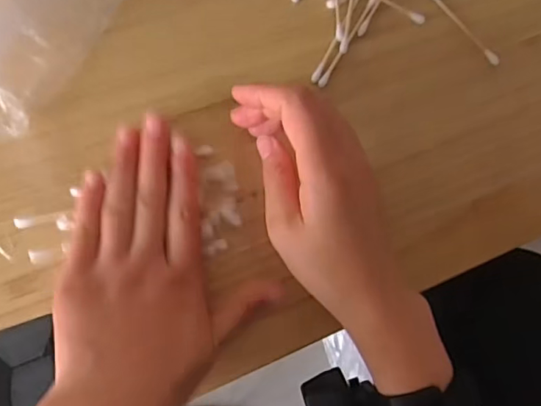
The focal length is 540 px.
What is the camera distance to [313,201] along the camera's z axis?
0.27 meters

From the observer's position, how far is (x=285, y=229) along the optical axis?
0.28 metres

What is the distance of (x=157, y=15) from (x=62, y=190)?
0.12m

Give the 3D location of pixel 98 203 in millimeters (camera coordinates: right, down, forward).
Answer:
(-95, 2, 312)

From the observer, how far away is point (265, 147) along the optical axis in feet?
1.04

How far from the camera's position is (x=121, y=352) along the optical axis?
277 millimetres

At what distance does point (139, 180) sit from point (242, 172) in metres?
0.06

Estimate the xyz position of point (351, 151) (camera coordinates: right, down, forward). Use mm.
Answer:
(45, -27, 293)

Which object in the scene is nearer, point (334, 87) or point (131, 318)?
point (131, 318)

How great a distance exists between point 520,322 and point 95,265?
0.969 feet

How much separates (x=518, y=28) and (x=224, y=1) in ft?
0.65

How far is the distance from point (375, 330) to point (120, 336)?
13.4cm

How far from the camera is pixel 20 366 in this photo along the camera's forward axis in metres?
0.32

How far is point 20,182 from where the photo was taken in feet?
1.06

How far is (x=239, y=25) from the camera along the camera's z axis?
0.35m

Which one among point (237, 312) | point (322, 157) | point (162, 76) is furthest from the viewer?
point (162, 76)

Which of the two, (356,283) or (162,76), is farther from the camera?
(162,76)

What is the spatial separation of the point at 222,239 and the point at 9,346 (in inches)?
5.36

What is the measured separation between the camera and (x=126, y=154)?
32.0cm

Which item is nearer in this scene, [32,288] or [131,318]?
[131,318]

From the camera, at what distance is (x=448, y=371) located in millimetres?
287

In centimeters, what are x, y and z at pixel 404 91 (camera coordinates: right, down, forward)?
(8.8, -7.1, 35.5)

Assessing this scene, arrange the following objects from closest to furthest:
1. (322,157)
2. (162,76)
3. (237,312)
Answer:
(322,157)
(237,312)
(162,76)
